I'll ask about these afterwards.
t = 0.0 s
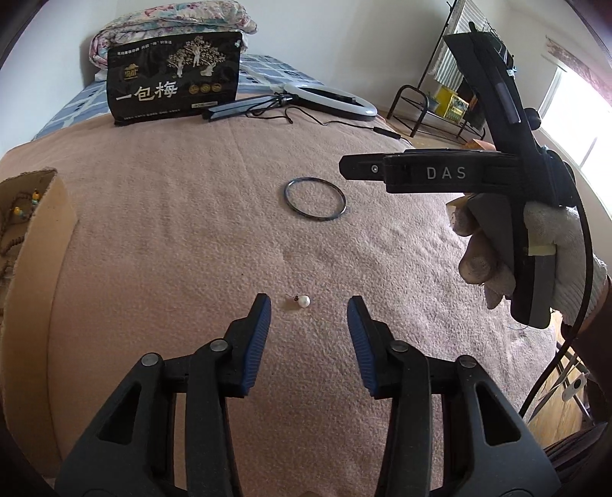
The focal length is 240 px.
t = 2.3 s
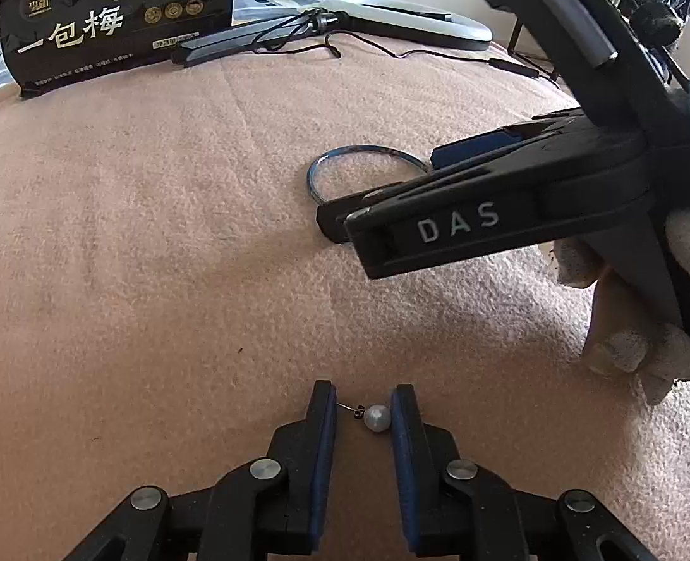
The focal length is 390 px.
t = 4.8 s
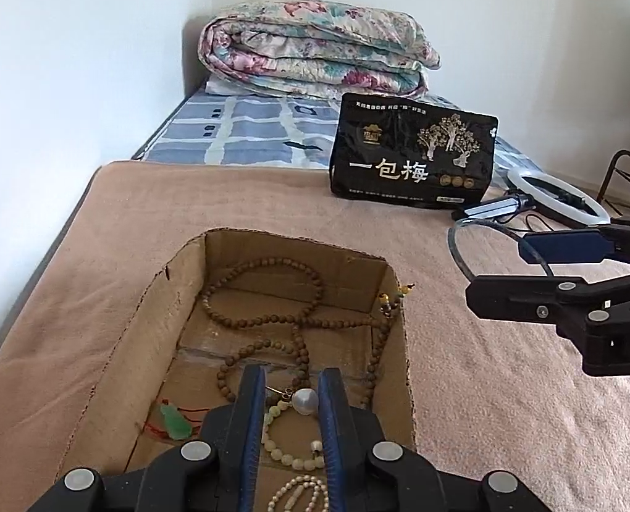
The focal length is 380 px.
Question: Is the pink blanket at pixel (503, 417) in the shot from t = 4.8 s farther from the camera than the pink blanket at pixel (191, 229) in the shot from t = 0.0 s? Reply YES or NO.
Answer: YES

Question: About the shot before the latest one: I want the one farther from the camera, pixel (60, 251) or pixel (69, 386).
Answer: Pixel (60, 251)

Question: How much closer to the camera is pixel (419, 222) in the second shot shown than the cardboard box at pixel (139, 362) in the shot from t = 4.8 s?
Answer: 5.0 inches

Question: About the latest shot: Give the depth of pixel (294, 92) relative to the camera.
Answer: Around 42.6 inches

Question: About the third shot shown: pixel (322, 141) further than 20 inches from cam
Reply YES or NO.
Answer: YES

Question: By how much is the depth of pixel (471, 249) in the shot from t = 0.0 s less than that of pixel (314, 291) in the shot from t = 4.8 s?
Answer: 7.6 inches

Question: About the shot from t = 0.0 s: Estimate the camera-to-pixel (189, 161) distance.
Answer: Around 9.8 inches

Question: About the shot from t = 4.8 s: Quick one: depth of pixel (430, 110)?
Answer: Around 18.7 inches

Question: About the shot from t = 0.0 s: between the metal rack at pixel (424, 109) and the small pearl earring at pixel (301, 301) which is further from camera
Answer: The metal rack

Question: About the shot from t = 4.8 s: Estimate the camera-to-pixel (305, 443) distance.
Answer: Around 9.1 inches

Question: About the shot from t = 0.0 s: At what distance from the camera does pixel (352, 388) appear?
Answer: Around 5.4 inches

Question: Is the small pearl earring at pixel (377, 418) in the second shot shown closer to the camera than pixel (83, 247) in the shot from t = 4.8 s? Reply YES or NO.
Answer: YES

